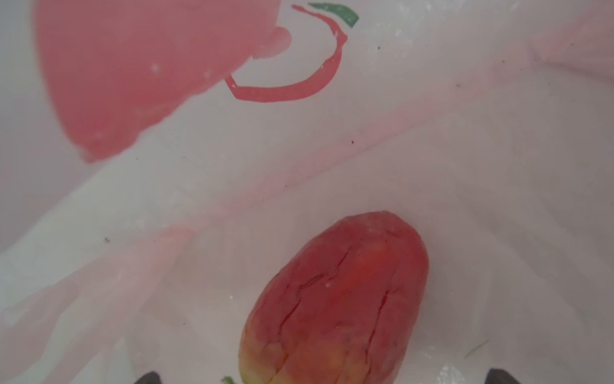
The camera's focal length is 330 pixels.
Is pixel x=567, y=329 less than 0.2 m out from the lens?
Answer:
yes
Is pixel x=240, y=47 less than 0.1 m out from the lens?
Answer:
no
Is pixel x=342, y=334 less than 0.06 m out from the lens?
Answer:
no
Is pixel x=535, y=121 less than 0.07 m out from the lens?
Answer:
no
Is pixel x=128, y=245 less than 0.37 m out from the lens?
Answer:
yes
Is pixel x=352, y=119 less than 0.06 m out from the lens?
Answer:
no
